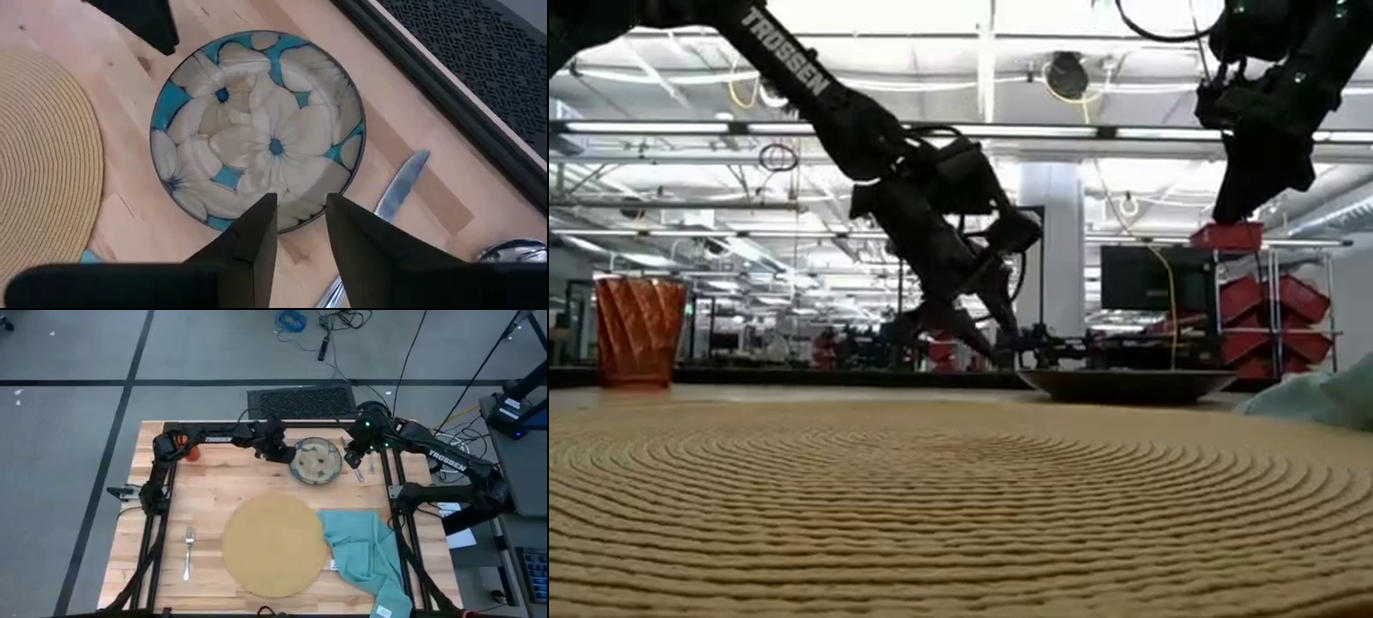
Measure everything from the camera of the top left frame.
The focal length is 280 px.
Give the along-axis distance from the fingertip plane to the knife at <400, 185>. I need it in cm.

15.5 cm from the fingertips.

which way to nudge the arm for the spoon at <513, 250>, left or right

Right, I think.

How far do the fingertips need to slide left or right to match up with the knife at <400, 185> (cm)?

Something like 11.5 cm right.

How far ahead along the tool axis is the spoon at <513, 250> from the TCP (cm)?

About 10.0 cm, forward only.

